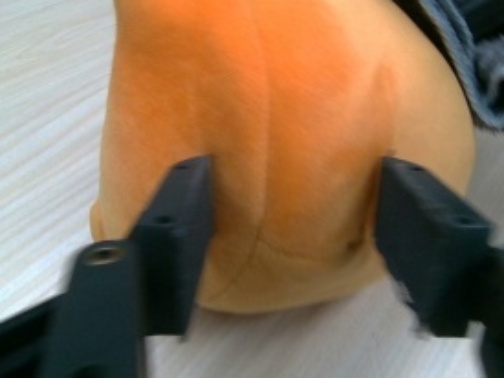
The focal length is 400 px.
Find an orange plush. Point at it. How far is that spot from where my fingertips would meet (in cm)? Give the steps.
Where the fingertips would meet: at (294, 195), depth ≈ 11.4 cm
Orange plush: at (275, 114), depth ≈ 11.3 cm
Ahead = object depth - fingertip depth = 11.3 - 11.4 = -0.1 cm
Right of the fingertips ≈ -0.5 cm
Down from the fingertips ≈ -2.3 cm
Straight-line distance = √(ahead² + right² + down²) = √((-0.1)² + (-0.5)² + (-2.3)²) = 2.4 cm
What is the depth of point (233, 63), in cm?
9.8
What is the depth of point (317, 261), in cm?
10.6
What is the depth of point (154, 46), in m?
0.11
